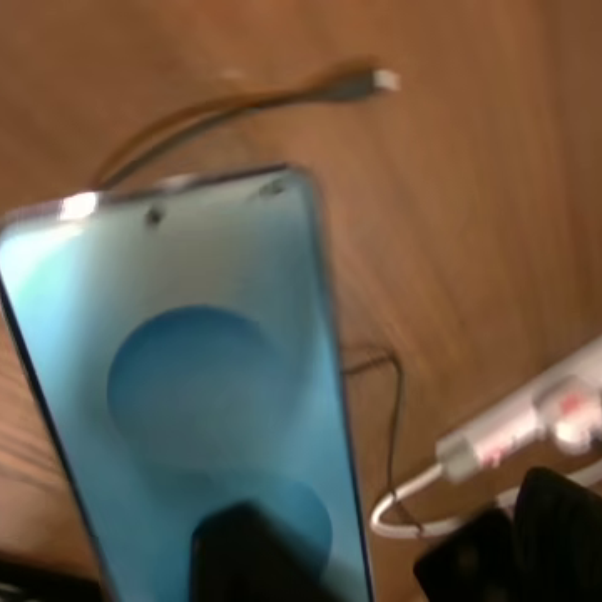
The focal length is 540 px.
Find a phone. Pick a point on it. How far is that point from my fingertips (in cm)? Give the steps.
Where the fingertips would meet: at (255, 494), depth ≈ 9.5 cm
Phone: at (161, 285), depth ≈ 11.5 cm
Ahead = object depth - fingertip depth = 11.5 - 9.5 = 2.0 cm
Right of the fingertips ≈ -2.0 cm
Down from the fingertips ≈ -3.7 cm
Straight-line distance = √(ahead² + right² + down²) = √(2.0² + (-2.0)² + (-3.7)²) = 4.7 cm
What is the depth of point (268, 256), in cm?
11.8
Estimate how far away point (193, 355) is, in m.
0.122
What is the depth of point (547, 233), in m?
0.383
